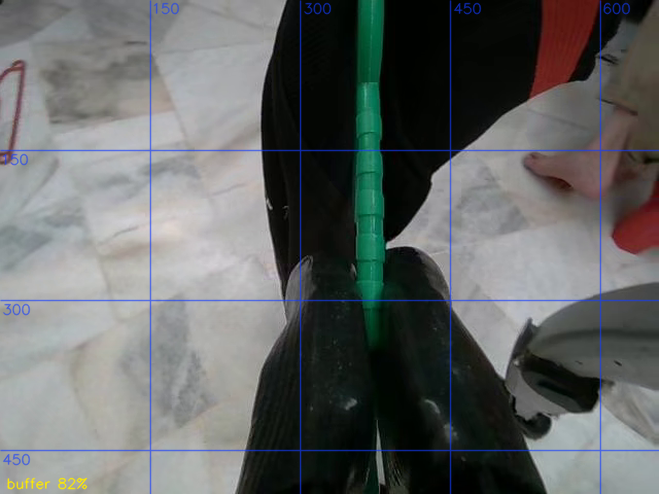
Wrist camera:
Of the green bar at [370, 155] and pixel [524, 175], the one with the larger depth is pixel [524, 175].
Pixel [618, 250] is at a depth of 93.1 centimetres.
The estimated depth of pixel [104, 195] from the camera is 96.7 centimetres.
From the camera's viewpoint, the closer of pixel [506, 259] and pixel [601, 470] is pixel [601, 470].
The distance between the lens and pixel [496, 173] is 101.2 centimetres.
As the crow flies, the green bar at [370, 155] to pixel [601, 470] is 89.9 centimetres.
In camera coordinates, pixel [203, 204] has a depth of 95.5 centimetres.
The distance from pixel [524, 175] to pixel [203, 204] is 77.3 centimetres.
